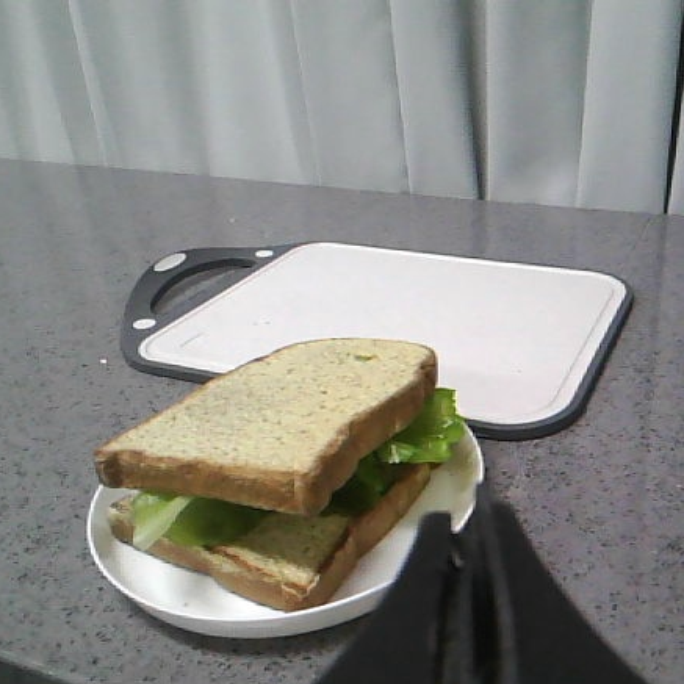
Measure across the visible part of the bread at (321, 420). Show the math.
Actual size: about 13.2 cm
Opposite edges: (165, 490), (435, 370)
Size in pixels = sqrt((435 - 165)^2 + (490 - 370)^2) = 295 px
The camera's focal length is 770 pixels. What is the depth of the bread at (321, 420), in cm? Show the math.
Depth = focal length * actual size / size in pixels = 770 * 13.2 / 295 = 34.5 cm
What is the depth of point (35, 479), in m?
0.415
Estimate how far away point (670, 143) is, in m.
0.749
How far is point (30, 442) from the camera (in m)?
0.447
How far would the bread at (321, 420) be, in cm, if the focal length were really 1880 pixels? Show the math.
Depth = focal length * actual size / size in pixels = 1880 * 13.2 / 295 = 84.1 cm
